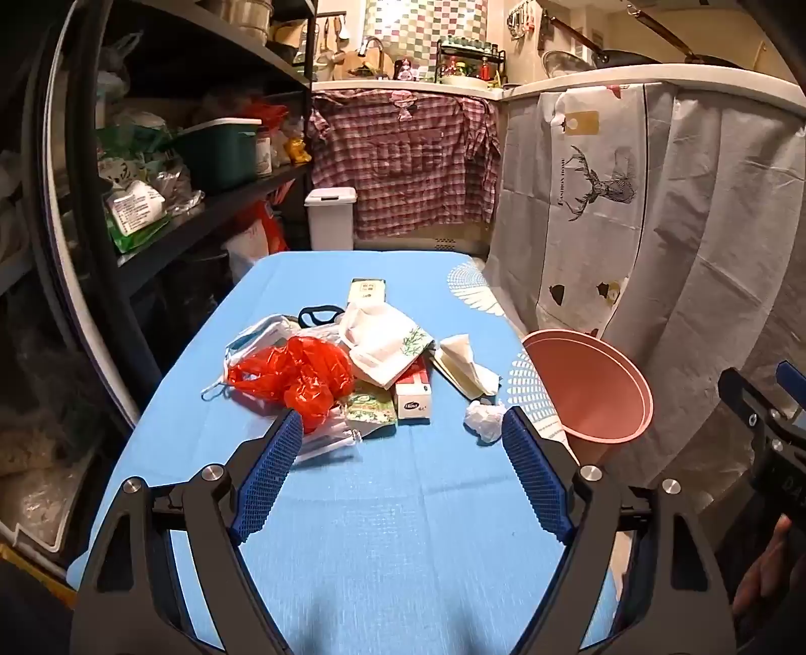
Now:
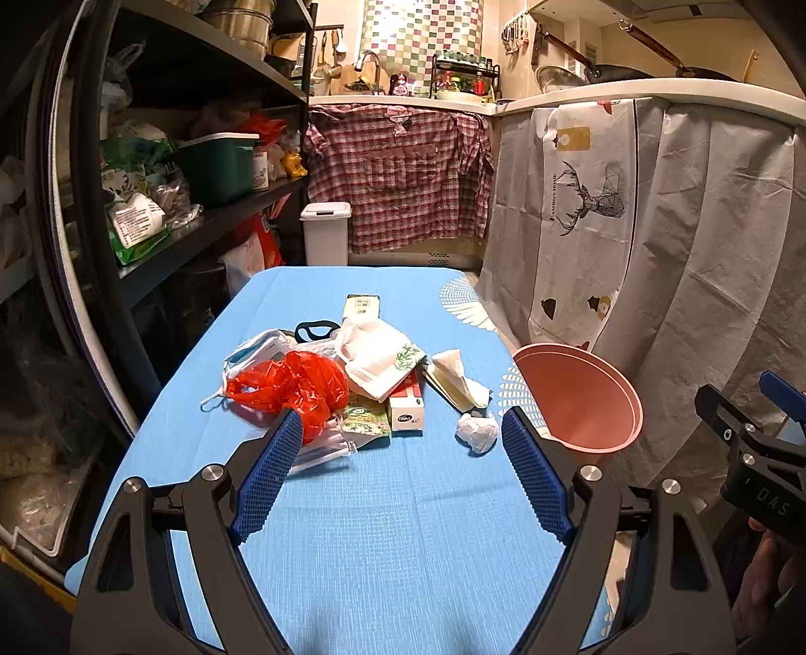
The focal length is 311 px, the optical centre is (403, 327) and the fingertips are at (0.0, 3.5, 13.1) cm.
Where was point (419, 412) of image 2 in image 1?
[426, 399]
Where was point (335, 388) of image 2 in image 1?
[339, 375]
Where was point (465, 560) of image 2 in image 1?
[473, 554]
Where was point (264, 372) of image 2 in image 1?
[265, 358]
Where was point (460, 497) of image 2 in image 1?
[468, 488]
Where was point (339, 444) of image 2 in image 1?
[343, 433]
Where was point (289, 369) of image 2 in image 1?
[291, 355]
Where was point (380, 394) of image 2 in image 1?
[386, 381]
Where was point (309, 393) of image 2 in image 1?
[312, 380]
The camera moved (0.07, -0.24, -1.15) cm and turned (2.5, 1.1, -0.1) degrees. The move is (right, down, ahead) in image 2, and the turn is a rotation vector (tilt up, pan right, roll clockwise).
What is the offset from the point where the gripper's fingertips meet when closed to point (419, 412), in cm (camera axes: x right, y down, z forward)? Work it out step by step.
Match in image 1: (426, 399)
Lens distortion: small
Without the rotation = (426, 399) rotated by (-2.5, -1.1, 0.1) degrees = (420, 413)
Disparity in x = 420 − 419 = 1 px, too small to triangulate
Depth ≈ 30.6 cm
Right of the camera = (x − centre x) × depth / focal length = (419 − 403) × 30.6 / 311 = 1.6 cm
Down from the camera = (y − centre y) × depth / focal length = (412 − 327) × 30.6 / 311 = 8.4 cm
Offset = (right, down, depth) − fingertips = (1.6, 8.4, 30.6) − (0.0, 3.5, 13.1) = (1.6, 4.9, 17.5) cm
If I closed now, would that point be between the fingertips? no
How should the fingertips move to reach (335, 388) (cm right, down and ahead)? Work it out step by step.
Match in image 1: (339, 375)
Lens distortion: small
Without the rotation = (339, 375) rotated by (-2.5, -1.1, 0.1) degrees = (332, 389)
Disparity in x = 332 − 335 = -3 px, too small to triangulate
Depth ≈ 27.8 cm
Right of the camera ≈ -6.3 cm
Down from the camera ≈ 5.6 cm
Offset = (right, down, depth) − fingertips = (-6.3, 5.6, 27.8) − (0.0, 3.5, 13.1) = (-6.3, 2.1, 14.7) cm
If I closed now, would that point be between the fingertips? no
